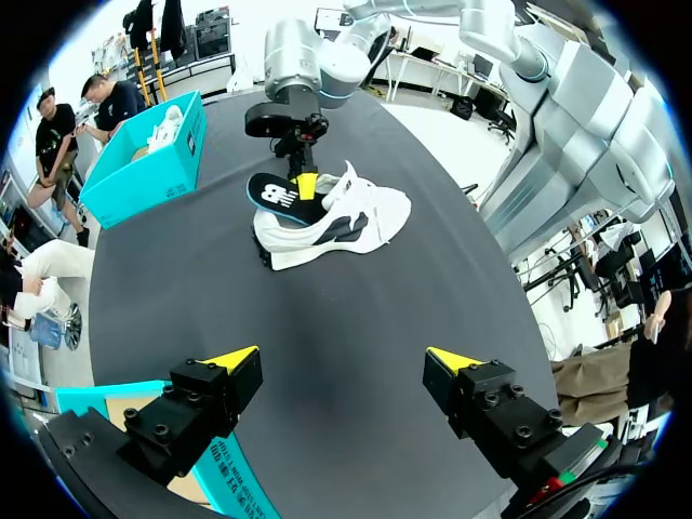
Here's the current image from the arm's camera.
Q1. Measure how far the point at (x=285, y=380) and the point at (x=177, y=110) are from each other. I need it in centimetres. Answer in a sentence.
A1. The real-world distance between the point at (x=285, y=380) and the point at (x=177, y=110) is approximately 74.9 cm.

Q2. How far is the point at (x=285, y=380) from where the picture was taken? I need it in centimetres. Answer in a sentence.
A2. The point at (x=285, y=380) appears at a camera distance of 29.2 cm.

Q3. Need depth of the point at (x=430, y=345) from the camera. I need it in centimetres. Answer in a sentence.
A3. The distance between the camera and the point at (x=430, y=345) comes out to 34.5 cm.

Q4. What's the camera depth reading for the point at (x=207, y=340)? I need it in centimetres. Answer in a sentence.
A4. The camera is separated from the point at (x=207, y=340) by 29.6 cm.

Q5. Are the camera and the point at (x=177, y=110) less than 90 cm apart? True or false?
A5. true

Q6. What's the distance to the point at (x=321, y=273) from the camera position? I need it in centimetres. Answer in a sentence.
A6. Seen from the camera, the point at (x=321, y=273) lies at a depth of 37.7 cm.

